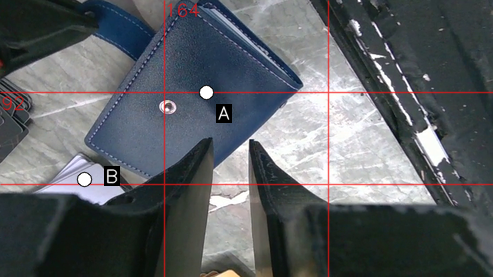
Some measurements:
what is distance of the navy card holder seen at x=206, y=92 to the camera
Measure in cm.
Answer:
It's roughly 16.1 cm from the lens.
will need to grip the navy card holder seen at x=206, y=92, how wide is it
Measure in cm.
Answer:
roughly 7.5 cm
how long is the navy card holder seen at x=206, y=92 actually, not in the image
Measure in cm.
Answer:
About 11.4 cm, I think.
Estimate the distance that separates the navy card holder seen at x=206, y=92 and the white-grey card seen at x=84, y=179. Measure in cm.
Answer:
It comes to 12.6 cm.
